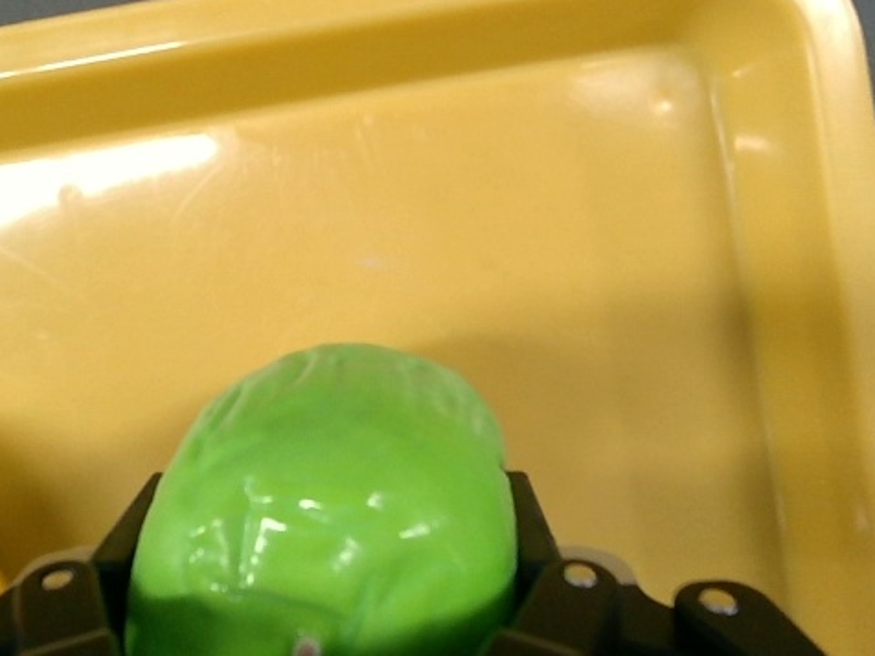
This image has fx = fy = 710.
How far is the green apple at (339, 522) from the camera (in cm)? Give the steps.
Actual size ≈ 6.5 cm
Endpoints: (144, 522), (515, 522)
Size in pixels = 515 − 144 = 371 px
Distance from the camera = focal length × actual size / size in pixels = 710 × 6.5 / 371 = 12.4 cm
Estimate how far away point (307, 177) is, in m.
0.200
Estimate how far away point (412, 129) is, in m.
0.199
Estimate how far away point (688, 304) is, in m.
0.199
